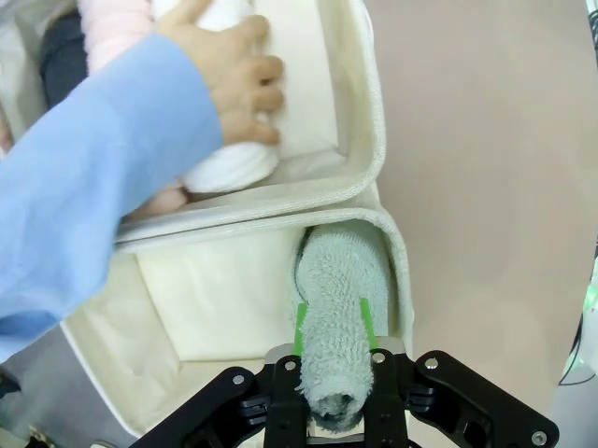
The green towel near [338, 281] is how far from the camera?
14.9 cm

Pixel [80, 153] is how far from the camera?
14.9 cm

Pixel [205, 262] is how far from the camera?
35.3 cm

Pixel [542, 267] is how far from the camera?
32.9 cm

